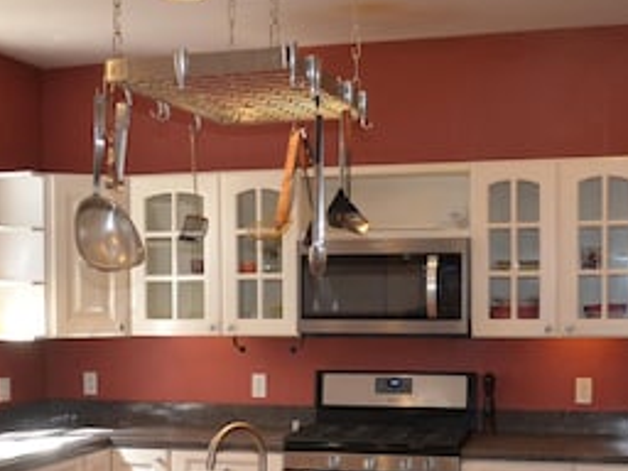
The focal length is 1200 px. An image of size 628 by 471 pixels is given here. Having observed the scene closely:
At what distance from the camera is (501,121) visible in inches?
213

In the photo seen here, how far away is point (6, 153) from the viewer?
5.55m

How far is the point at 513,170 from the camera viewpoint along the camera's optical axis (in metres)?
5.08

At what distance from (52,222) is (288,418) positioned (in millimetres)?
1414

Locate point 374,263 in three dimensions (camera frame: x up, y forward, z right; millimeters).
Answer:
(-122, 5119, 247)

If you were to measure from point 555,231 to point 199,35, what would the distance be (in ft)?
5.59

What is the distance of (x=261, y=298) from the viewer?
5.31 meters

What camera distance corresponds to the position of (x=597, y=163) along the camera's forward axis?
5032mm

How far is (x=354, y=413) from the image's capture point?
5.43m

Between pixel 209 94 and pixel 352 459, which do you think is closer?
pixel 209 94

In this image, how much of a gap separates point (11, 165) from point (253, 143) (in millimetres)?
1147

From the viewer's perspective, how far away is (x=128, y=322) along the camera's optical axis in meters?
5.40

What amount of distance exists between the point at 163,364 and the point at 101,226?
10.7 feet

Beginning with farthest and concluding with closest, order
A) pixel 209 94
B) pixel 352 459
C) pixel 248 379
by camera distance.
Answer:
pixel 248 379 → pixel 352 459 → pixel 209 94

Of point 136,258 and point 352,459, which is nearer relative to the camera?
point 136,258

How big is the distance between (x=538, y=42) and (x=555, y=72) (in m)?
0.15

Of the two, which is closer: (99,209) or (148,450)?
(99,209)

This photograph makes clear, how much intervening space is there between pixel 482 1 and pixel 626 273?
4.01 feet

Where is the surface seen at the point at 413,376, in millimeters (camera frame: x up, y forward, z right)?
(-628, 5390, 437)

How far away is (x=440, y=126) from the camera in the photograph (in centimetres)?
546

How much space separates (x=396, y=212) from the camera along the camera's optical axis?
5230 millimetres

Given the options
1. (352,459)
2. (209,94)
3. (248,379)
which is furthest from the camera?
(248,379)

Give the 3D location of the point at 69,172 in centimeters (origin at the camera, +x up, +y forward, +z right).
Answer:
(31, 581, -119)
